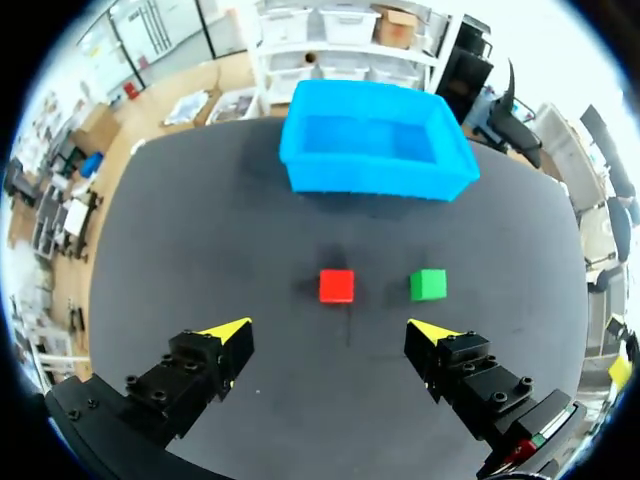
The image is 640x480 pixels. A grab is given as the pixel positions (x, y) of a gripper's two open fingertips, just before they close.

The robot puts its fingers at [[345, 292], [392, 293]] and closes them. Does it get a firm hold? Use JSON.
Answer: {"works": false, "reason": "finger_hits_object"}

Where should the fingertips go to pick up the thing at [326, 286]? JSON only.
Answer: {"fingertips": [[311, 287], [359, 288]]}

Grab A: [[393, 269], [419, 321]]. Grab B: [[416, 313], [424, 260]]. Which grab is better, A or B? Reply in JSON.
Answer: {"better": "B", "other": "slips"}

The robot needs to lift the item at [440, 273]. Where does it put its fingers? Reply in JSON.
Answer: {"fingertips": [[425, 262], [426, 310]]}

